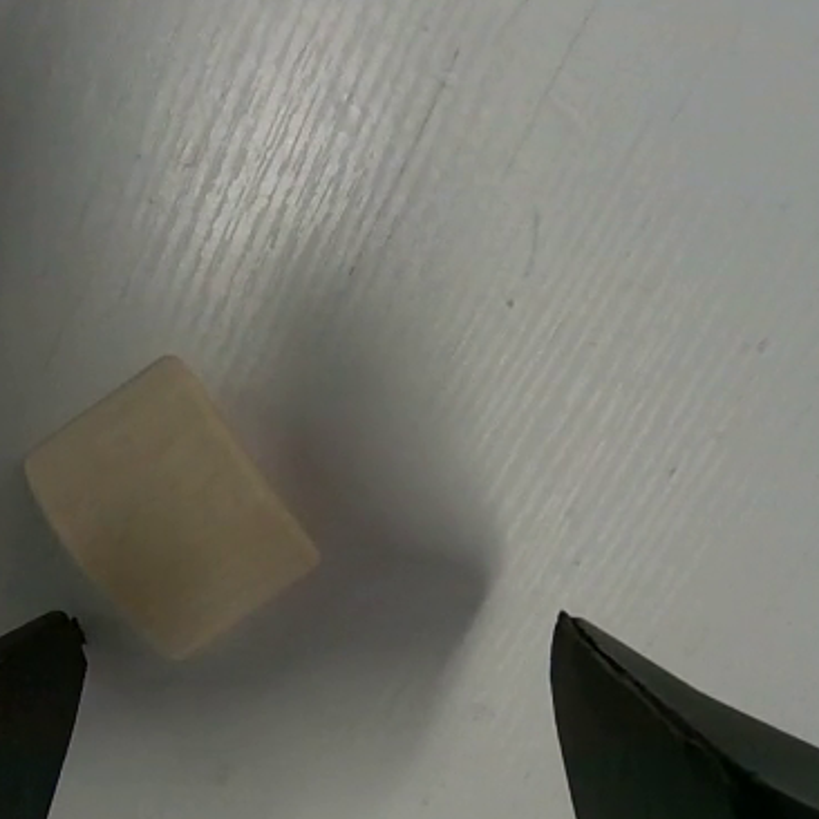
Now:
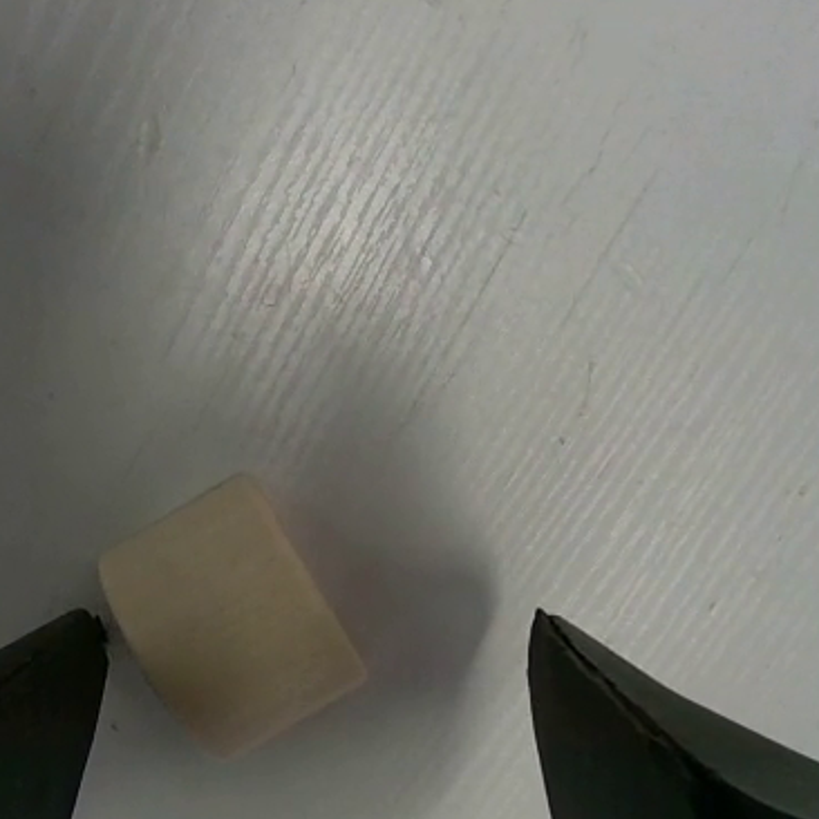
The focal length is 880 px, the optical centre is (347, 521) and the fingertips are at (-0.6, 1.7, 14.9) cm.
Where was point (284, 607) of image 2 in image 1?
[224, 492]
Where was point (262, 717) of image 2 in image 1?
[211, 609]
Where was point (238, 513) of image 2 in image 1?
[169, 398]
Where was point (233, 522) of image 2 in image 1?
[165, 408]
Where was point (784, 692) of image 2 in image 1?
[747, 557]
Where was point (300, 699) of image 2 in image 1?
[249, 587]
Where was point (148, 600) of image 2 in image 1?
[79, 493]
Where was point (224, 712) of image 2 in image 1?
[170, 606]
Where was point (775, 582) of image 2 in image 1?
[735, 444]
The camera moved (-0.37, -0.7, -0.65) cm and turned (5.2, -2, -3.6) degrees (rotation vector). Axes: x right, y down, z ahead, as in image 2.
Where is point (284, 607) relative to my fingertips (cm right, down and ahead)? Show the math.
In image 1: (224, 492)
Lens distortion: small
Corrected for the turn = (224, 492) rotated by (-5.2, 2, 3.6) degrees = (255, 565)
Disparity in y = 565 − 607 = -42 px
Pixels from centre = 565 − 521 = 44 px
Depth = (focal length × move down − pixels from centre × move ahead) ÷ disparity = (880 × (-0.7) − 44 × (-0.65)) ÷ (-42) = (-616 − (-28.6)) ÷ (-42) = -587.4 ÷ (-42) = 14.0 cm
Right of the camera = (x − centre x) × depth ÷ focal length = (284 − 347) × 14.0 ÷ 880 = -1.0 cm
Down from the camera = (y − centre y) × depth ÷ focal length = (607 − 521) × 14.0 ÷ 880 = 1.4 cm
From the fingertips = (right, down, depth) − fingertips = (-1.0, 1.4, 14.0) − (-0.6, 1.7, 14.9) = (-0.4, -0.3, -0.9) cm
Between the fingers? yes
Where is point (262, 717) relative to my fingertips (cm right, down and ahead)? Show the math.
In image 1: (211, 609)
Lens distortion: small
Corrected for the turn = (211, 609) rotated by (-5.2, 2, 3.6) degrees = (233, 682)
Disparity in y = 682 − 717 = -35 px
Pixels from centre = 682 − 521 = 161 px
Depth = (focal length × move down − pixels from centre × move ahead) ÷ disparity = (880 × (-0.7) − 161 × (-0.65)) ÷ (-35) = (-616 − (-104.65)) ÷ (-35) = -511.35 ÷ (-35) = 14.6 cm
Right of the camera = (x − centre x) × depth ÷ focal length = (262 − 347) × 14.6 ÷ 880 = -1.4 cm
Down from the camera = (y − centre y) × depth ÷ focal length = (717 − 521) × 14.6 ÷ 880 = 3.3 cm
From the fingertips = (right, down, depth) − fingertips = (-1.4, 3.3, 14.6) − (-0.6, 1.7, 14.9) = (-0.8, 1.6, -0.3) cm
Between the fingers? yes
